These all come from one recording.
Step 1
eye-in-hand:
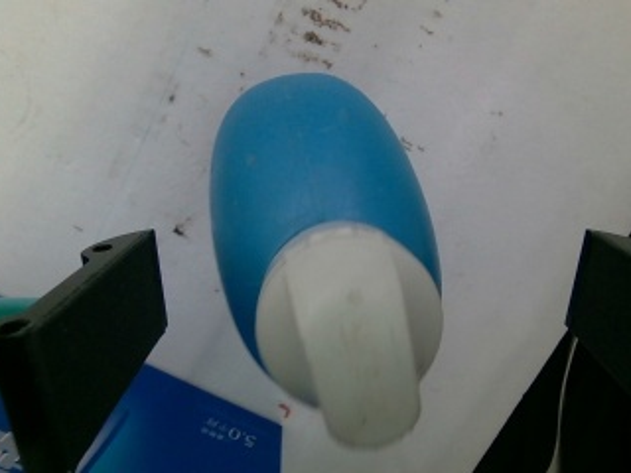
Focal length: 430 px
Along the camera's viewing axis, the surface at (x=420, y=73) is 0.247 meters out.
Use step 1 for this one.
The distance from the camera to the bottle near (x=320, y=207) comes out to 0.085 meters.
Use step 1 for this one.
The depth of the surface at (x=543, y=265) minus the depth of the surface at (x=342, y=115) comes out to 0.179 meters.
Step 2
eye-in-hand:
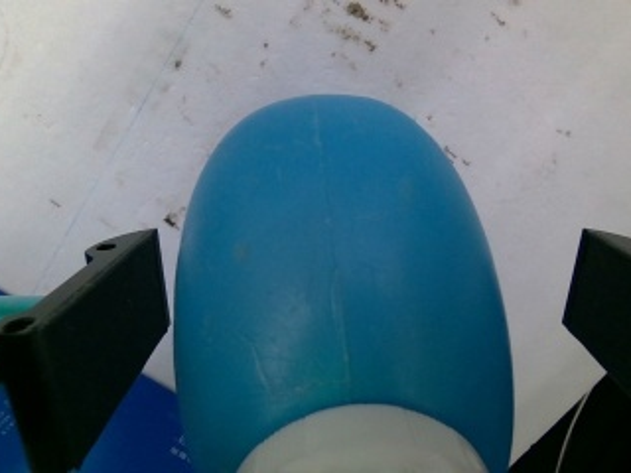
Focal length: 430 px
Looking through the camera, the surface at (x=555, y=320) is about 0.240 meters away.
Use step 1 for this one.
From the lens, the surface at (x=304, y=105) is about 0.098 meters away.
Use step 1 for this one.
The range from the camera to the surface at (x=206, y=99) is 0.243 meters.
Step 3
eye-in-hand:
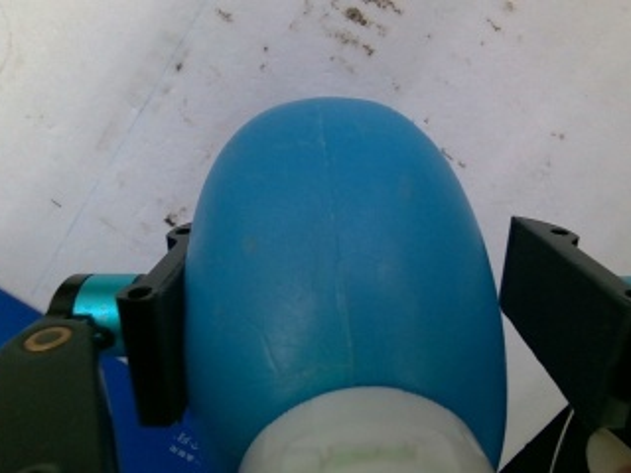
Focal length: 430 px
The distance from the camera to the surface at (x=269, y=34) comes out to 0.199 meters.
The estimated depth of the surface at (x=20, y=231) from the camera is 0.223 meters.
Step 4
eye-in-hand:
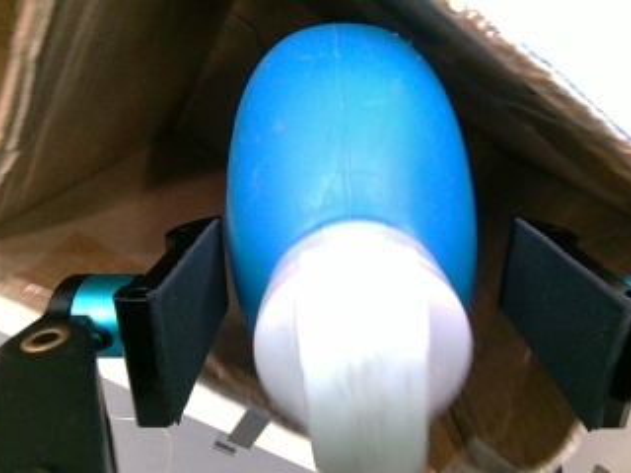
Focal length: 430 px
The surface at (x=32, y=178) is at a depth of 0.101 meters.
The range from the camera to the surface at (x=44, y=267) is 0.101 meters.
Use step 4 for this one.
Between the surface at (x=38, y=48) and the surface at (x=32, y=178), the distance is 0.037 meters.
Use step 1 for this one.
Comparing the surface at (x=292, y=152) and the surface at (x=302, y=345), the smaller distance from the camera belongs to the surface at (x=302, y=345).
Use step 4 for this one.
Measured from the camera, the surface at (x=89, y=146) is 0.127 meters away.
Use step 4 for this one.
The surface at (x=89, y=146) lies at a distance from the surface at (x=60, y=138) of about 0.023 meters.
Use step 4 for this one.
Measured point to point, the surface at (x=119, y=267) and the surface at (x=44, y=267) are 0.019 meters apart.
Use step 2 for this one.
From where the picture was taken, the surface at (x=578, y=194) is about 0.218 meters away.
